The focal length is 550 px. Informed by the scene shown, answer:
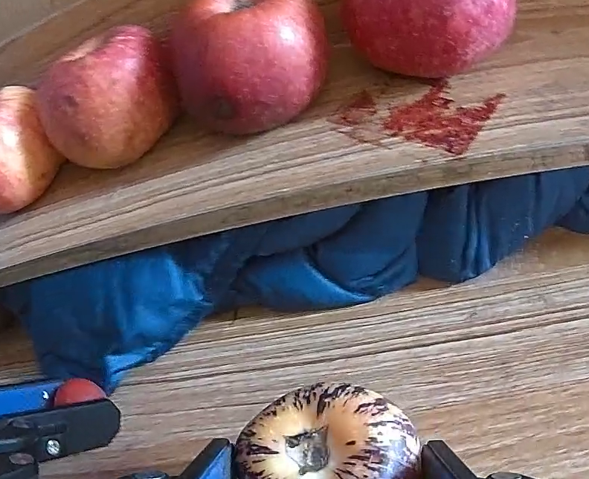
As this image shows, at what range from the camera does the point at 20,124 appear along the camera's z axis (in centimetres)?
23.2

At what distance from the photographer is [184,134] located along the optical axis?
249 millimetres

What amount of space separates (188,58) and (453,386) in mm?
160

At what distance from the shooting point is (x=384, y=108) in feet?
0.708

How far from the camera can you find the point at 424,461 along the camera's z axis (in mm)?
123

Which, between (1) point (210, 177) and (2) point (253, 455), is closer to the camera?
(2) point (253, 455)

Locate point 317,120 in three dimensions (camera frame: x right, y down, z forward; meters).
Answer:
(0.009, -0.048, 0.223)

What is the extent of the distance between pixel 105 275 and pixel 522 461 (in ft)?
0.601

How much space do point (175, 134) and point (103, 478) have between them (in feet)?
0.518

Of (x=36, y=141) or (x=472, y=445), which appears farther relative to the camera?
(x=36, y=141)

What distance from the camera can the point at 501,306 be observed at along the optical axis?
0.702ft

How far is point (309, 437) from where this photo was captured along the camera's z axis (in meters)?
0.129

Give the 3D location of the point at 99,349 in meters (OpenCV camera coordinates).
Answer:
(-0.089, 0.047, 0.238)

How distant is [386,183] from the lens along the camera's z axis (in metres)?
0.194

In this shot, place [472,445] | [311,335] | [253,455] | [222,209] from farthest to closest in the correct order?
[311,335] > [222,209] > [472,445] > [253,455]

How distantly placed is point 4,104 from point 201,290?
13.1cm

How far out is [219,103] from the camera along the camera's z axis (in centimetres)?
20.7

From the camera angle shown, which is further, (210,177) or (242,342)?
(242,342)

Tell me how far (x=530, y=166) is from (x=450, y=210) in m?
0.041

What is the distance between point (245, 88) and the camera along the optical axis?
0.658 feet

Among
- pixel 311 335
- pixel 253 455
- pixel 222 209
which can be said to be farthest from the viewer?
pixel 311 335

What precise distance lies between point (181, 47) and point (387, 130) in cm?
8.6

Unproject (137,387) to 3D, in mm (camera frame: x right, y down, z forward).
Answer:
(-73, 67, 244)
